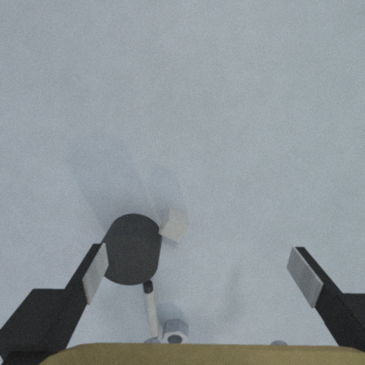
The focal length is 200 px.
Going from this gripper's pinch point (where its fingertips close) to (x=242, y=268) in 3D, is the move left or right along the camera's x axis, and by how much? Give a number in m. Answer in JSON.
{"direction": "right", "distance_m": 0.051}

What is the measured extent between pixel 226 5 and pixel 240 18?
0.011 meters

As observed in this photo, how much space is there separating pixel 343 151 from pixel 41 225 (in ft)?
0.850

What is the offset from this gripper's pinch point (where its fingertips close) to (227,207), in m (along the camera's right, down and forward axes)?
(0.030, -0.019, 0.062)

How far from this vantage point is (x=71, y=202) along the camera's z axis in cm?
17.1

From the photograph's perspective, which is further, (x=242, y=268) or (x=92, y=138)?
(x=242, y=268)

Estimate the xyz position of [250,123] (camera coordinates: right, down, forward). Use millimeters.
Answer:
(50, -43, 147)

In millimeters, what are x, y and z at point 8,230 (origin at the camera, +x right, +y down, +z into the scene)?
(-158, 44, 182)

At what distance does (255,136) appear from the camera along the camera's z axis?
0.494 feet

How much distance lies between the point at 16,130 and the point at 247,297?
0.845ft

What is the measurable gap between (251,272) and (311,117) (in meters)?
0.149

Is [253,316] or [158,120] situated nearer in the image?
[158,120]

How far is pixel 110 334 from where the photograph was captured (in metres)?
0.233

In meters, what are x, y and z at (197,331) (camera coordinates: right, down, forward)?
(0.018, 0.173, 0.232)

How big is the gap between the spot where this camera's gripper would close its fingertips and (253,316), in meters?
0.170

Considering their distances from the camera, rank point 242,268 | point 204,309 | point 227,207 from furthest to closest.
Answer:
point 204,309 > point 242,268 > point 227,207

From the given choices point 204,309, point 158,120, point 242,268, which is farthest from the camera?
point 204,309

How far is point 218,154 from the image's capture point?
156mm

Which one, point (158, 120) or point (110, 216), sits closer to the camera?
point (158, 120)

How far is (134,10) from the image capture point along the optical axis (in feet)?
0.403

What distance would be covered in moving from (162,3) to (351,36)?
0.121 m

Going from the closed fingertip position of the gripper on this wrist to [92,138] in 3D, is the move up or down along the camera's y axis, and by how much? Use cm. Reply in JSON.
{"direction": "up", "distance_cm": 7.4}

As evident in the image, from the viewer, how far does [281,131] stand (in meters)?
0.149

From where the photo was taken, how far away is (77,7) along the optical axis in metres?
0.122

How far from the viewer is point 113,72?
135 millimetres

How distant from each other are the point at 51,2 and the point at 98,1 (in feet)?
0.094

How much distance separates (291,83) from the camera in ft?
0.451
